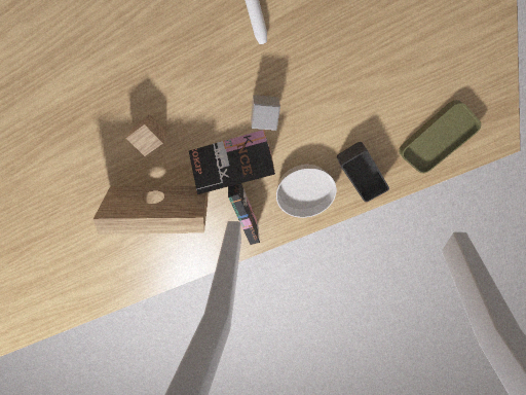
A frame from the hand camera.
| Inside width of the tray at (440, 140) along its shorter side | 2 in |
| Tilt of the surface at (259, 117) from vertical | 89° |
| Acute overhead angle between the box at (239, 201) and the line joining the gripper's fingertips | 72° |
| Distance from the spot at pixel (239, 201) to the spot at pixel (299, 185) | 3 in |
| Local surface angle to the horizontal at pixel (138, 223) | 2° |
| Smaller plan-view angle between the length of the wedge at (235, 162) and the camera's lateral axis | 15° |
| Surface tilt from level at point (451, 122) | 0° |
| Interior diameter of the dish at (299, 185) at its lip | 3 in |
